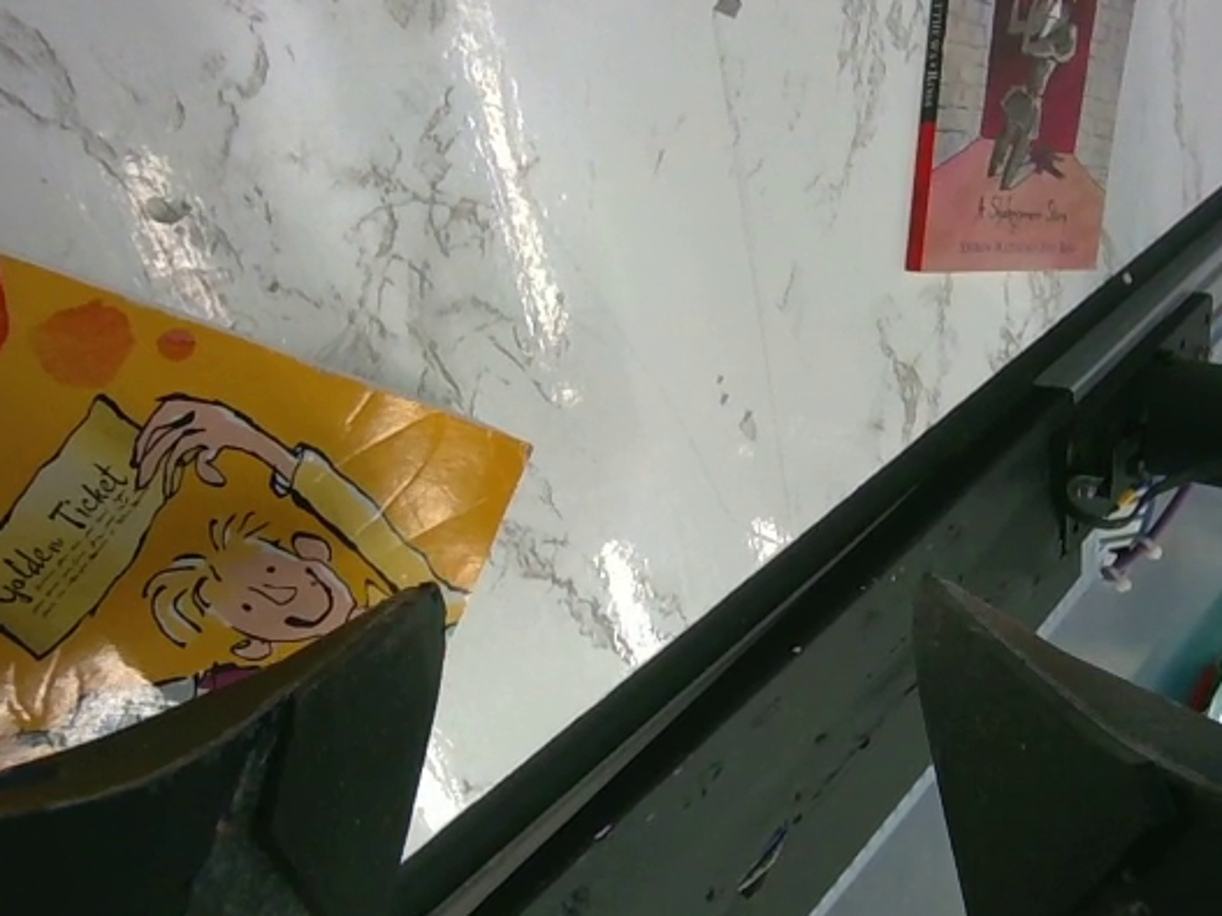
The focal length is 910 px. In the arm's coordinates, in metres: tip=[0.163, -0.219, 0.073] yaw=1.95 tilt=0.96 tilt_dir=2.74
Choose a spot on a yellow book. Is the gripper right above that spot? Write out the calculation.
Yellow book: at (175, 502)
Spot straight below the gripper: (457, 520)
Error right in the image ≈ -0.061 m
Error up in the image ≈ 0.021 m
Image right, in the arm's axes = (cos(yaw), sin(yaw)) = (cos(1.95), sin(1.95)) = (-0.370, 0.929)
Image up, in the arm's axes = (-sin(yaw), cos(yaw)) = (-0.929, -0.370)
Move = error right × image right + error up × image up = -0.061 × (-0.370, 0.929) + 0.021 × (-0.929, -0.370) = (0.003, -0.064) m
Goal = tip + move = (0.163, -0.219) + (0.003, -0.064) = (0.166, -0.283) m
Distance to move = √(0.003² + (-0.064)²) = 0.064 m
Lined up (within 0.02 m)? 0.064 ≥ 0.02, so no
